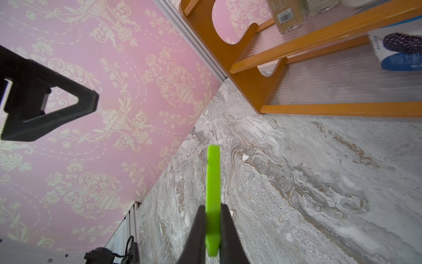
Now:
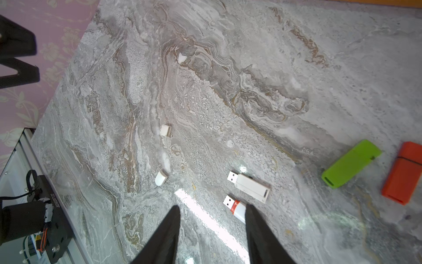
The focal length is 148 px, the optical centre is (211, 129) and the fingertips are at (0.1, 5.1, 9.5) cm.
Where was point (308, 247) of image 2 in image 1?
out of view
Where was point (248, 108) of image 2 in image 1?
[304, 202]
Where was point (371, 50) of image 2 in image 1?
out of view
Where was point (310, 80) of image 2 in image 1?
[363, 179]
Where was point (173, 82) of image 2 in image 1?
[238, 175]
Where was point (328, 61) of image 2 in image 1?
[378, 163]
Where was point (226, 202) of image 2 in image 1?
out of view
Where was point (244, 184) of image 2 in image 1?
out of view
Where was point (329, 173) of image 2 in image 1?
out of view
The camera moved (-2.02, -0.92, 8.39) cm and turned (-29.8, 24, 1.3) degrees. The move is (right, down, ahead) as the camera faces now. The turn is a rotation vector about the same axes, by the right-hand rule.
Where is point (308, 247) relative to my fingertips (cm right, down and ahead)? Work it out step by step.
Same point in image 1: out of view, so can't triangulate
Estimated depth ≈ 16.3 cm
Right of the camera ≈ 10.7 cm
Down from the camera ≈ 12.1 cm
From the fingertips = (right, down, depth) − fingertips = (10.7, 12.1, 16.3) − (0.1, 5.1, 9.5) = (10.6, 7.0, 6.8) cm
Between the fingers? no
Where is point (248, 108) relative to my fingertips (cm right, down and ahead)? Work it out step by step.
Same point in image 1: (304, 202)
Lens distortion: small
Without the rotation = (304, 202) rotated by (29.8, -24, -1.3) degrees = (227, 114)
Disparity in x = 227 − 248 = -21 px
Pixels from centre = 227 − 211 = 16 px
Depth = (focal length × move right − pixels from centre × move ahead) ÷ disparity = (148 × (-2.02) − 16 × 8.39) ÷ (-21) = (-298.96 − 134.24) ÷ (-21) = -433.2 ÷ (-21) = 20.6 cm
Right of the camera ≈ 5.3 cm
Down from the camera ≈ -2.8 cm
From the fingertips = (right, down, depth) − fingertips = (5.3, -2.8, 20.6) − (0.1, 5.1, 9.5) = (5.2, -7.9, 11.1) cm
Between the fingers? no
